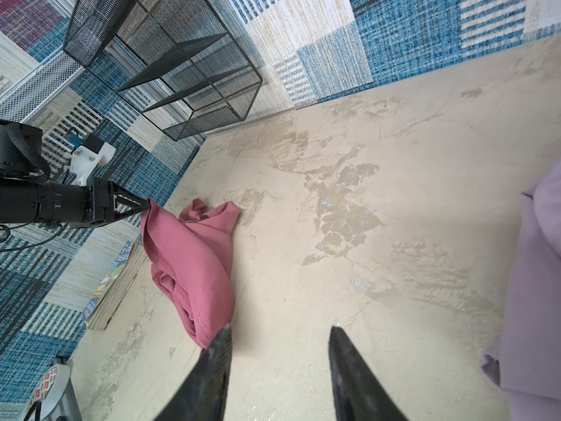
- Along the gripper's axis, how far is the cloth at pixel column 553, row 358 ahead of the jaws?
A) 10 mm
B) 21 mm
C) 5 mm
- B)
- To center the gripper on the cloth at pixel column 553, row 358, go left or right?
A) right
B) left
- A)
